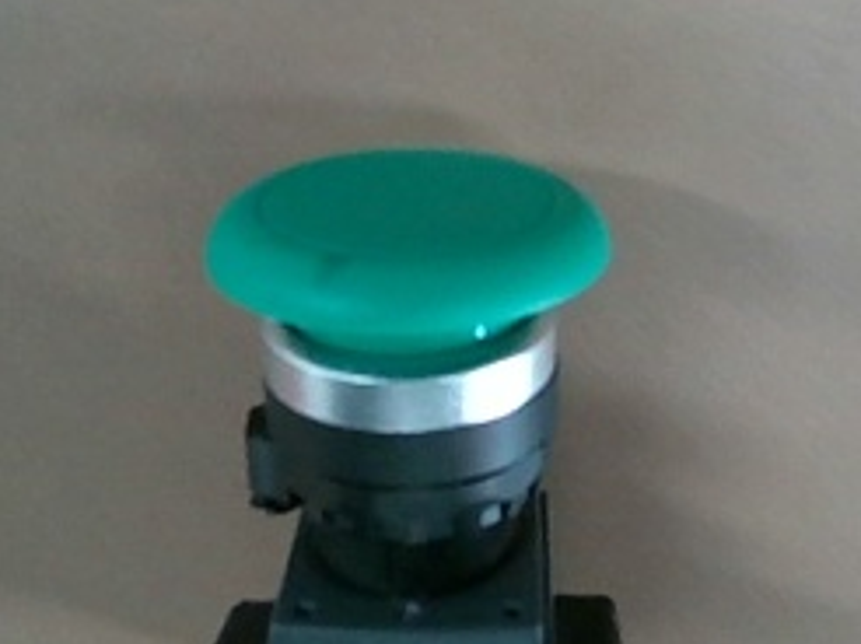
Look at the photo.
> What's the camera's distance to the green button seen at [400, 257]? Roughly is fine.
120 millimetres
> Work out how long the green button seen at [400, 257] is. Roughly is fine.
36 millimetres
